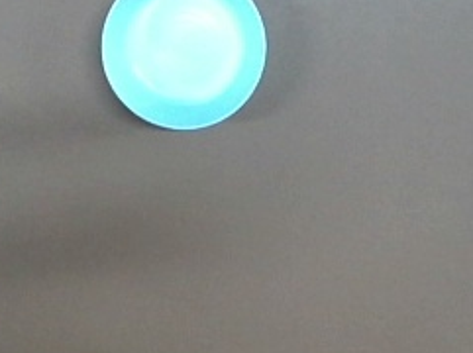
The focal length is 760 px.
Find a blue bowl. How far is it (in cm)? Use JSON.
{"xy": [183, 30], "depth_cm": 58.9}
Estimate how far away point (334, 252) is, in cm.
62.0
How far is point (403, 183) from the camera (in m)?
0.610
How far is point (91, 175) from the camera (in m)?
0.613
